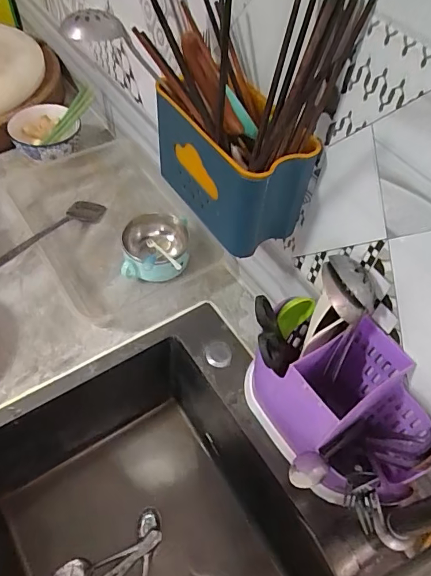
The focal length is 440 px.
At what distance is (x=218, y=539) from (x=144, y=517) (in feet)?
0.46

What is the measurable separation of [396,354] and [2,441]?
0.52 m

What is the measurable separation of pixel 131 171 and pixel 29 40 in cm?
45.3

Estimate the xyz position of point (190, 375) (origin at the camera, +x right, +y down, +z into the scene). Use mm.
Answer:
(-40, 141, 705)

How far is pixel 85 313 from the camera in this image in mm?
675

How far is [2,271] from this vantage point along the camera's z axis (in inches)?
28.32

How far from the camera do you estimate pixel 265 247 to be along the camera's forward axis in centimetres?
60.9

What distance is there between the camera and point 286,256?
23.10 inches

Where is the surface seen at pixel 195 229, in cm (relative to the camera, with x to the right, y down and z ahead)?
(-3.7, -10.6, 79.0)

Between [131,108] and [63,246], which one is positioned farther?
[131,108]

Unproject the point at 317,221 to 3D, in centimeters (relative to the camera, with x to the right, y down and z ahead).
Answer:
(11.9, -7.8, 51.0)

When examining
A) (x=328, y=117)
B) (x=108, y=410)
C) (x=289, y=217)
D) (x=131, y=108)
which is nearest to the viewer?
(x=328, y=117)

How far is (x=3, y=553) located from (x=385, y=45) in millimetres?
773

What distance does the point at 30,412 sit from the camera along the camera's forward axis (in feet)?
1.91

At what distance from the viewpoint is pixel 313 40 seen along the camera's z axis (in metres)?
0.38

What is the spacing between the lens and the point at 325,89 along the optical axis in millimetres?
397

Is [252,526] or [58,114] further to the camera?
[58,114]

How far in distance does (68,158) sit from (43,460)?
0.55m

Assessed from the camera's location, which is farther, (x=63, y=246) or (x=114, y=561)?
(x=63, y=246)

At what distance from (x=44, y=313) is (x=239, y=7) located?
0.50 metres

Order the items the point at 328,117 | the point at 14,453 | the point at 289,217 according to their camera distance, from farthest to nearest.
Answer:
the point at 14,453
the point at 289,217
the point at 328,117

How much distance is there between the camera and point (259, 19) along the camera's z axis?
0.50 metres

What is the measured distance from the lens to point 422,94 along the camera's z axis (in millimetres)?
337
